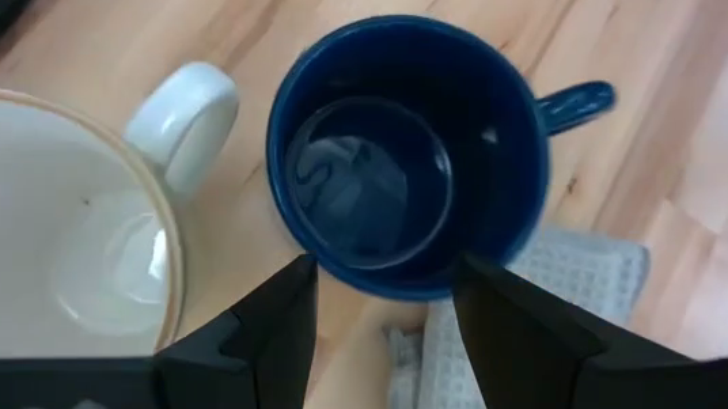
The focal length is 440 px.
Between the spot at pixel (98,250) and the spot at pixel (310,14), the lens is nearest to the spot at pixel (98,250).
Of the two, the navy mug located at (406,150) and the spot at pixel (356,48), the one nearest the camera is the spot at pixel (356,48).
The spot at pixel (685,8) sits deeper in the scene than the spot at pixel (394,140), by 0.077 m.
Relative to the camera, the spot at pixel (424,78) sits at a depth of 0.184 m.
